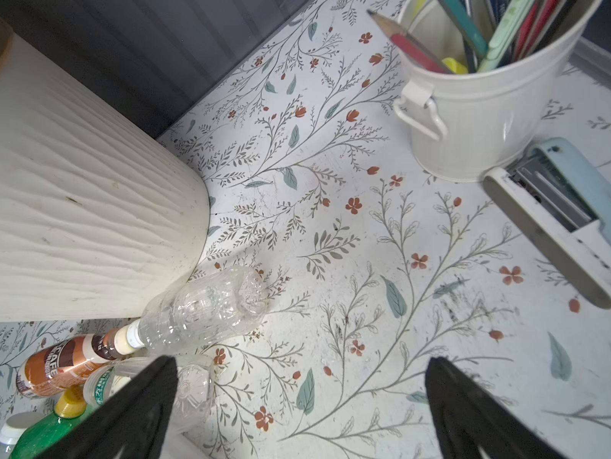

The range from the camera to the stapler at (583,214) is 6.5 inches.
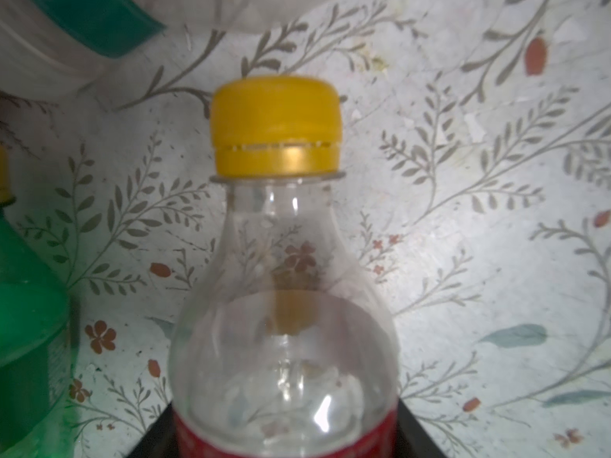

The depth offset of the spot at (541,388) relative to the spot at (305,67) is 1.1 inches.
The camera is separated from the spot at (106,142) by 3.9 inches.
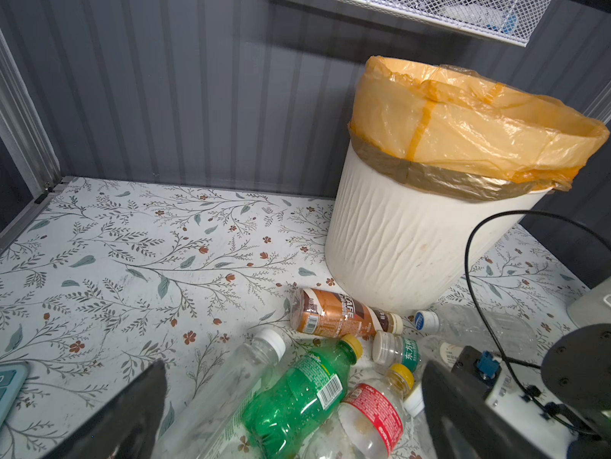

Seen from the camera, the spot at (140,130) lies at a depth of 19.9 inches.
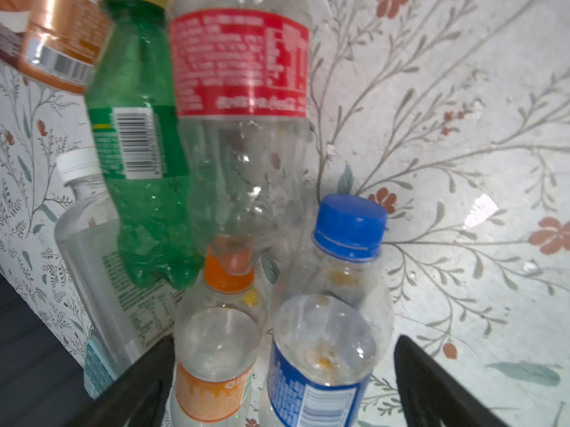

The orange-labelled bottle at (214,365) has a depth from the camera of 5.7 inches.
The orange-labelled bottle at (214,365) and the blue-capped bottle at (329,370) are 2.9 inches apart.
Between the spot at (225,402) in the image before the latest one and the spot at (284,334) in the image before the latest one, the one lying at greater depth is the spot at (284,334) in the image before the latest one.
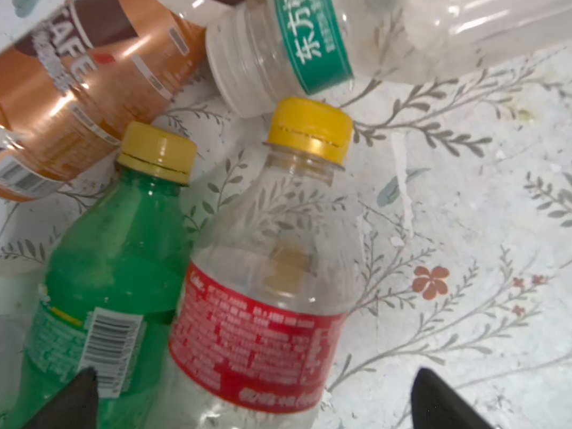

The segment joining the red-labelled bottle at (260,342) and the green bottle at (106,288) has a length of 2.3 inches.
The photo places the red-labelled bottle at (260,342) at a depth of 4.4 inches.
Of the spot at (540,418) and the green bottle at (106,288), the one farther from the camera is the spot at (540,418).
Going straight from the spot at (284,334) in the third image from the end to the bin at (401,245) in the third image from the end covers 7.7 inches.
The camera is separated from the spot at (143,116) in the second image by 3.8 inches.
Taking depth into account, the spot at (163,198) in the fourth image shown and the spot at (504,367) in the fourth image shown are 8.0 inches apart.
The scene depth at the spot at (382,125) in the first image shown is 10.8 inches.
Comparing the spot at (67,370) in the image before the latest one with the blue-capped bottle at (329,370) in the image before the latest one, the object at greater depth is the spot at (67,370) in the image before the latest one.
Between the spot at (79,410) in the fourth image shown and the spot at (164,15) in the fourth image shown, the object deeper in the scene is the spot at (79,410) in the fourth image shown.
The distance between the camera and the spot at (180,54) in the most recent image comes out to 5.6 inches.
